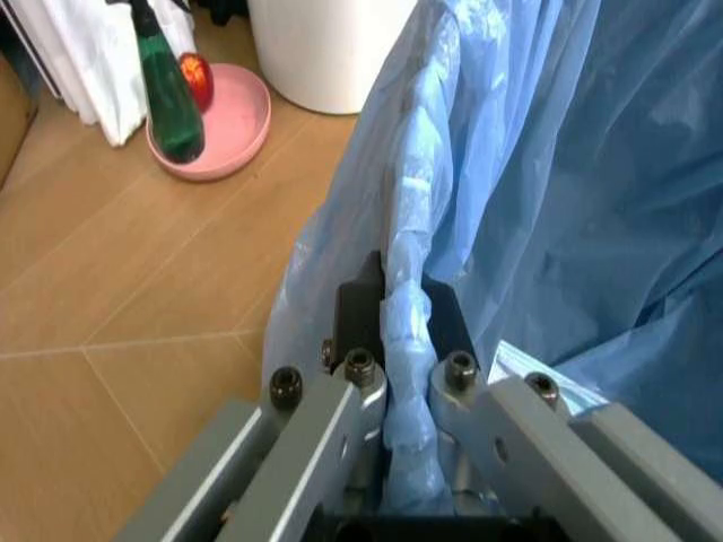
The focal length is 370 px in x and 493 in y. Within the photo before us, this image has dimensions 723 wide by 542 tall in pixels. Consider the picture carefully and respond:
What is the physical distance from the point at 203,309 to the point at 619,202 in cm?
48.8

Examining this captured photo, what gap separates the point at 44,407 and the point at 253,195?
0.35 metres

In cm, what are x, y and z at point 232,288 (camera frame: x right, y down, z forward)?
(-18.7, 1.7, 53.5)

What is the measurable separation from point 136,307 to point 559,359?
52.7cm

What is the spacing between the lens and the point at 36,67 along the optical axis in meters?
0.67

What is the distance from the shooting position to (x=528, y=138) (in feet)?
0.60

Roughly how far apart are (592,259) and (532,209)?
57mm

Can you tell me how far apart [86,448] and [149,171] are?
1.117ft

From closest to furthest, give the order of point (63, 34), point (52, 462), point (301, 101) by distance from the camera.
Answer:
point (52, 462), point (63, 34), point (301, 101)

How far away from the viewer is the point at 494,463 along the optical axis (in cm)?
7.6

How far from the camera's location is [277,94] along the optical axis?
70.5 cm

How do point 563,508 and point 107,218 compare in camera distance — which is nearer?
point 563,508

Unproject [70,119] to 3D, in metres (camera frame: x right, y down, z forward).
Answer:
(-0.526, -0.209, 0.659)

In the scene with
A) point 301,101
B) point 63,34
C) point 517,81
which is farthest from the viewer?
point 301,101

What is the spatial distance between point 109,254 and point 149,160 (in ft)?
0.48

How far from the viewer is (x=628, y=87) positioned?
18.0cm

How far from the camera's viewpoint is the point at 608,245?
0.22 metres

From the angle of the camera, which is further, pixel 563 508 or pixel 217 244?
pixel 217 244

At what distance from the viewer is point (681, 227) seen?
0.20 metres

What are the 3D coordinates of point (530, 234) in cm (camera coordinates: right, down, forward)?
(9.8, -1.7, 21.2)

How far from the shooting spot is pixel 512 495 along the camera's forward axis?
0.238 feet

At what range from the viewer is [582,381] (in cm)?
23.8

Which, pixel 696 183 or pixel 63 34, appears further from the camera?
pixel 63 34
